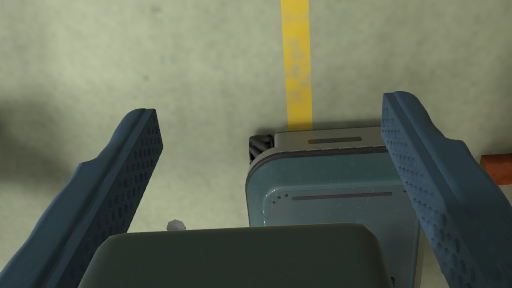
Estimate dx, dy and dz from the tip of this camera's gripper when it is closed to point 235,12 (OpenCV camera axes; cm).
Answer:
(-5.7, -32.9, 101.1)

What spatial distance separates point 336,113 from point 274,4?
1.155 feet

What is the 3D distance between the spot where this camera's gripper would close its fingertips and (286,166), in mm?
984

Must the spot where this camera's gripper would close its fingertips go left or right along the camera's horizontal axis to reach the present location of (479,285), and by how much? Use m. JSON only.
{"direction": "right", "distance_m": 0.037}

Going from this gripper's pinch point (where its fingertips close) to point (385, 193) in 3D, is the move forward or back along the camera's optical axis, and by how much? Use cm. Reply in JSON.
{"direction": "forward", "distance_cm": 94.9}

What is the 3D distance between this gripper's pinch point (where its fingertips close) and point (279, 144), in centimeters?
105.1

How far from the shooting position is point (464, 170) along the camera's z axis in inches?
4.44

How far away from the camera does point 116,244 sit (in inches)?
1.96

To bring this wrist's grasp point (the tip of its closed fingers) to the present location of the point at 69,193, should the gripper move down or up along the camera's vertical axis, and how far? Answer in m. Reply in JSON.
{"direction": "down", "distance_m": 0.021}

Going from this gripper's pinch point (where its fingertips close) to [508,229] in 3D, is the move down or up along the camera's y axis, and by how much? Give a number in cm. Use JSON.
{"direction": "down", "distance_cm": 2.6}

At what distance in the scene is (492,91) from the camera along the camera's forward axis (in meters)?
1.258

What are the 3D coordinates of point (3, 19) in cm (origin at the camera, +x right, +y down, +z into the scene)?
(-66.4, -32.7, 120.8)

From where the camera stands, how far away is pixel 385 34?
1193mm

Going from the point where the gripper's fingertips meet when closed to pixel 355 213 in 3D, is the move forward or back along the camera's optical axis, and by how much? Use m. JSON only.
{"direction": "forward", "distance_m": 0.983}

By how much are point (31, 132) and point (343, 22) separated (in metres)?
0.955

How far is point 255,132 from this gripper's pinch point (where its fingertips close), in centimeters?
117.5

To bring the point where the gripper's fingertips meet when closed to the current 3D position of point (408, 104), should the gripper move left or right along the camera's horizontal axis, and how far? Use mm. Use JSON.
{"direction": "right", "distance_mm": 45}

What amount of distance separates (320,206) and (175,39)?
0.577 metres

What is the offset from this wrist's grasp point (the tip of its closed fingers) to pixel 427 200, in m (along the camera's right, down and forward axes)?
(0.038, 0.023, -0.053)

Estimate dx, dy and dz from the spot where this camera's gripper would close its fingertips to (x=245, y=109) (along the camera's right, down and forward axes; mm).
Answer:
(-35, -90, 1141)
